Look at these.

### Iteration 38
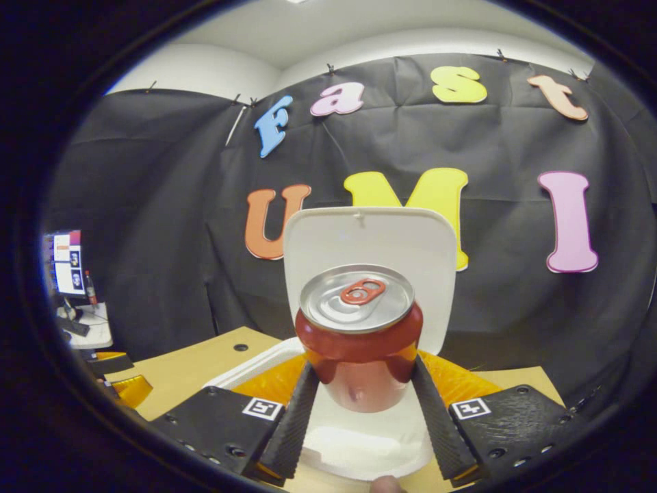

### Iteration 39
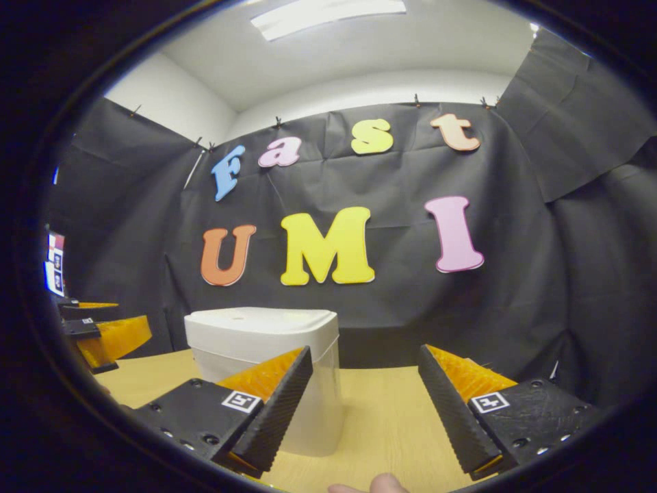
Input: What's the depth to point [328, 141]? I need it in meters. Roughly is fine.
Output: 0.94 m
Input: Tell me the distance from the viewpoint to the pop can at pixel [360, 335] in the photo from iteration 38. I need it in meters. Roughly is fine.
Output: 0.08 m
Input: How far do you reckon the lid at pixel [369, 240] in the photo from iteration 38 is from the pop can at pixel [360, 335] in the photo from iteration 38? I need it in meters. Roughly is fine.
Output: 0.15 m
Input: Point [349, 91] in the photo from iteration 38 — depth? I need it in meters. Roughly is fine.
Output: 0.66 m
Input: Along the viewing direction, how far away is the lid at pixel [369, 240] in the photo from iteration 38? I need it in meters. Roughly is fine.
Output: 0.22 m
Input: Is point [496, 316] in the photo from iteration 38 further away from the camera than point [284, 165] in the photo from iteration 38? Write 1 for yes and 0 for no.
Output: 0
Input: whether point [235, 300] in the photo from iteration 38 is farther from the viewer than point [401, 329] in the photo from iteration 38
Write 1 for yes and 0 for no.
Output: 1
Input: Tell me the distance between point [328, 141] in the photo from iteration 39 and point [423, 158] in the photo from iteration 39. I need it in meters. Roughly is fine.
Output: 0.46 m
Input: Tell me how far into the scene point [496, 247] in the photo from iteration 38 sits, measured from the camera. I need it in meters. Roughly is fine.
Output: 0.41 m
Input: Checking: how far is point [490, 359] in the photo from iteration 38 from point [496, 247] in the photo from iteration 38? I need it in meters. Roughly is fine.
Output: 0.36 m
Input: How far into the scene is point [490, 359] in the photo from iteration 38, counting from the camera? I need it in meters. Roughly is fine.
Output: 0.39 m
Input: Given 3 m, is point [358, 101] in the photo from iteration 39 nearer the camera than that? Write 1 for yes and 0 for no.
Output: 1
